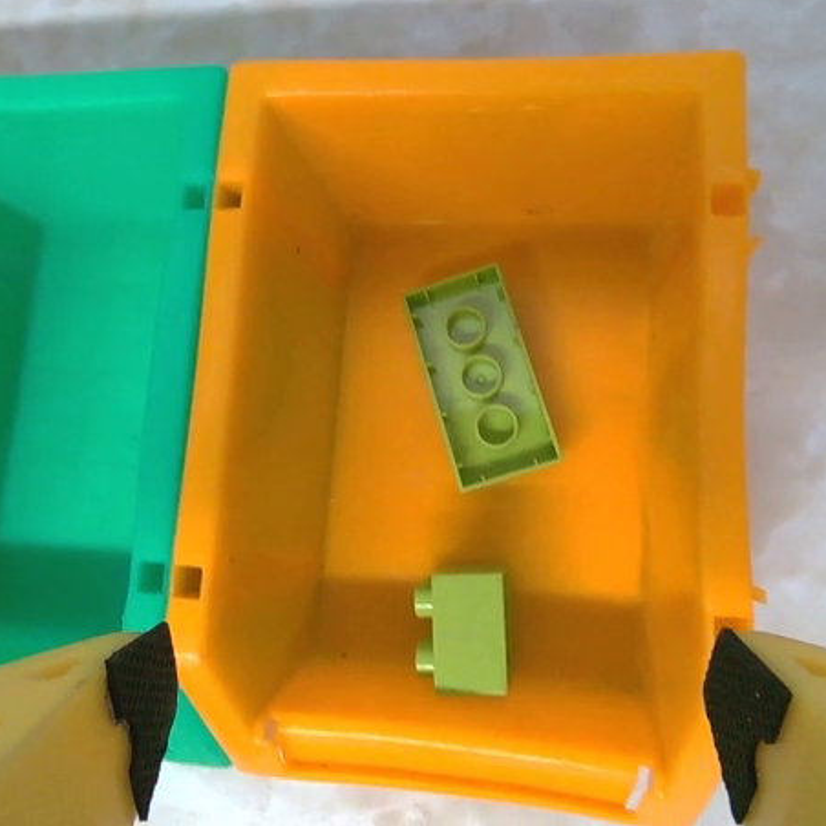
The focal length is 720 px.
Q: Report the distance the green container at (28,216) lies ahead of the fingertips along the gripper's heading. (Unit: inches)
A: Still 7.5 in.
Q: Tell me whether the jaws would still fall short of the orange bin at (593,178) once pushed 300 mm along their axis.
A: Nope
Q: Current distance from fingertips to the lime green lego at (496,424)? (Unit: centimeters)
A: I'd put it at 12.7 cm.
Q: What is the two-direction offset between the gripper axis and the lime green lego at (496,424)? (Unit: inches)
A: Move 0.7 in right and 1.1 in down.
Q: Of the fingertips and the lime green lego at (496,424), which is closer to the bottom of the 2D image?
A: The fingertips are closer to the bottom edge than the lime green lego at (496,424).
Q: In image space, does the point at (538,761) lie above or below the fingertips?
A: In the image, the point at (538,761) is below the fingertips.
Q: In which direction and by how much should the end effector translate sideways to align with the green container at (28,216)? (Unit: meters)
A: It's 0.146 m left.
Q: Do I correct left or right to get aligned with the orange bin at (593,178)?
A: Pretty sure it's right.
